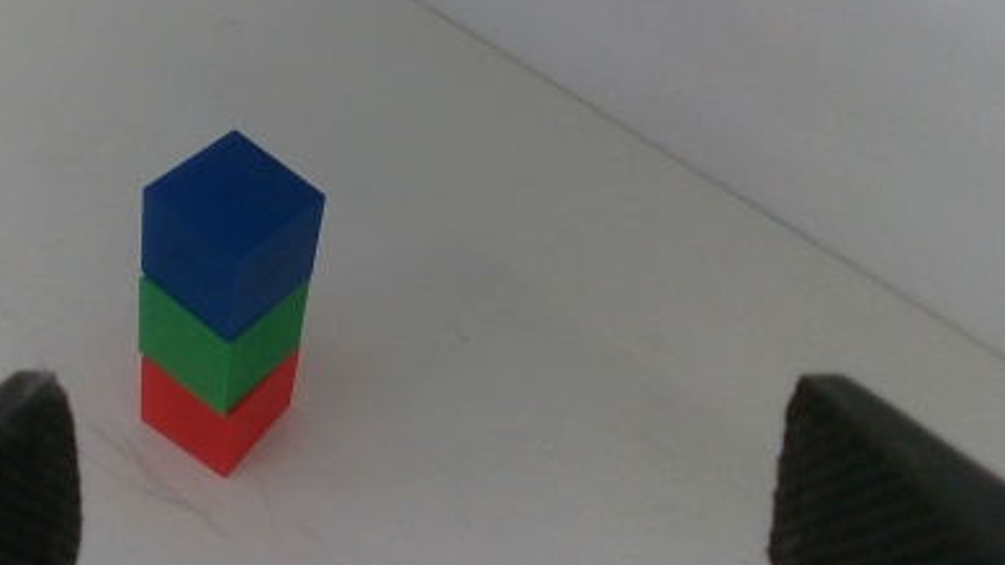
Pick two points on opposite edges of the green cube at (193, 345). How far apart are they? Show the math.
True size ≈ 6.6 cm
Endpoints: (139, 344), (295, 347)
Size in pixels = sqrt((295 - 139)^2 + (347 - 344)^2) = 156 px
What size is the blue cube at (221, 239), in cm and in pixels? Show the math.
True size ≈ 6.7 cm
Endpoints: (172, 297), (284, 165)
Size in pixels = sqrt((284 - 172)^2 + (297 - 165)^2) = 173 px
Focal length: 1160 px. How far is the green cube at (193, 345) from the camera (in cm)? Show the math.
Depth = focal length * true size / size in pixels = 1160 * 6.6 / 156 = 49.1 cm
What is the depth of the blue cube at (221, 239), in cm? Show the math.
Depth = focal length * true size / size in pixels = 1160 * 6.7 / 173 = 44.9 cm
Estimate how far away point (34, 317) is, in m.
0.567
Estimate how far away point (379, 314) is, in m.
0.598
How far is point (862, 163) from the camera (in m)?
0.635
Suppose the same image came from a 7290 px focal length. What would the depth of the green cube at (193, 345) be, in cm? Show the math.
Depth = focal length * true size / size in pixels = 7290 * 6.6 / 156 = 308.4 cm
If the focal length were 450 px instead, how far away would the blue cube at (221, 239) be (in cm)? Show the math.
Depth = focal length * true size / size in pixels = 450 * 6.7 / 173 = 17.4 cm
